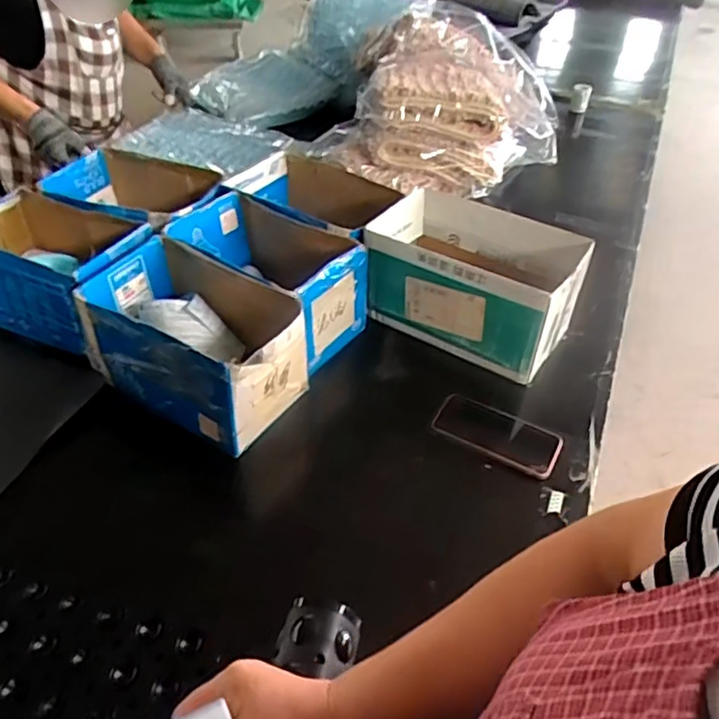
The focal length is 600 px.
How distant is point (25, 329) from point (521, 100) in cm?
122.5

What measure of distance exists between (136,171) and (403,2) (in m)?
1.14

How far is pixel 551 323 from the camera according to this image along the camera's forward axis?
83.6 centimetres

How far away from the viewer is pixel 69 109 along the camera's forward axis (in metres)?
1.45

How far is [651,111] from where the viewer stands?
76.50 inches

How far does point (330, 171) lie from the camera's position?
1.10m

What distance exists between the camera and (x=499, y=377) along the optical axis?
90.2 centimetres

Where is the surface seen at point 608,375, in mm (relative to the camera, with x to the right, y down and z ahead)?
(380, 24, 914)

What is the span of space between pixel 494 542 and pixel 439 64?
44.38 inches

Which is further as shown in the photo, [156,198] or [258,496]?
[156,198]

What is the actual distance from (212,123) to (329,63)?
0.46 meters

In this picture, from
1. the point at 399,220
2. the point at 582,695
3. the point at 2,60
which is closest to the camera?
the point at 582,695

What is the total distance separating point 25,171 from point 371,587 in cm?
138.5

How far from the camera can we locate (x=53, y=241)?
1029 millimetres

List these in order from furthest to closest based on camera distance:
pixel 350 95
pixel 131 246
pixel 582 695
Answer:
pixel 350 95, pixel 131 246, pixel 582 695

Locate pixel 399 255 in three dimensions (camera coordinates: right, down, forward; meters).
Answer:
(0.060, -0.155, 0.894)

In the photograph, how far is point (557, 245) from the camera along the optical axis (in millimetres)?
915

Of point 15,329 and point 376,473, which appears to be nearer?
point 376,473

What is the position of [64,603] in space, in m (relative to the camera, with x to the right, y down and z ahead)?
(-0.289, 0.239, 0.587)

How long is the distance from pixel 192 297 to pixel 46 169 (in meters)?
0.90

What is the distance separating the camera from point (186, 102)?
66.59 inches

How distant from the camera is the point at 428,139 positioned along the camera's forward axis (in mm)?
1249

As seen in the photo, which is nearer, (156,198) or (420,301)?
(420,301)
